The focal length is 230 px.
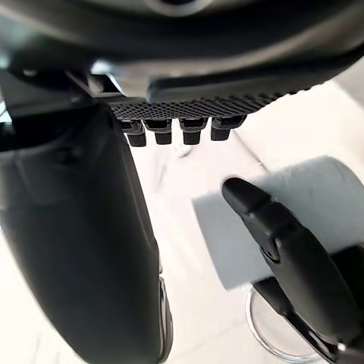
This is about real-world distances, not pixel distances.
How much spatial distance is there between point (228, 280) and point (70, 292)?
0.167m

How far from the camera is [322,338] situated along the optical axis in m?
0.143

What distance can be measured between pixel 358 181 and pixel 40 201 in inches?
7.97

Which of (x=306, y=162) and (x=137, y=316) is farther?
(x=306, y=162)

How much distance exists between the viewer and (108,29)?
0.129 ft

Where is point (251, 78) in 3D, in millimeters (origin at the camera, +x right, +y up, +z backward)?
(15, 22, -51)

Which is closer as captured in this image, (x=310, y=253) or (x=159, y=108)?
(x=159, y=108)

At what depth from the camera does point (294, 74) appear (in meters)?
0.050

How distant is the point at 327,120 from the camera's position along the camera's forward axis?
12.19 inches

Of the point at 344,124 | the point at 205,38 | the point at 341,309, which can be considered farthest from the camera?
the point at 344,124

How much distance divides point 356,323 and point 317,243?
5.1 cm

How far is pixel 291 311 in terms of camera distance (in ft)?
0.592

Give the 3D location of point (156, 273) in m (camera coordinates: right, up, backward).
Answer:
(-0.008, -0.029, -0.073)

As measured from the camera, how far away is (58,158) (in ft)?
0.151

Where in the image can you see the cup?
[321, 201]

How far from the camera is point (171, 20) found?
3.9 centimetres

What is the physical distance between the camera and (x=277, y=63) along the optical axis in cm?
4.8

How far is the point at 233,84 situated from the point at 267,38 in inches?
0.44
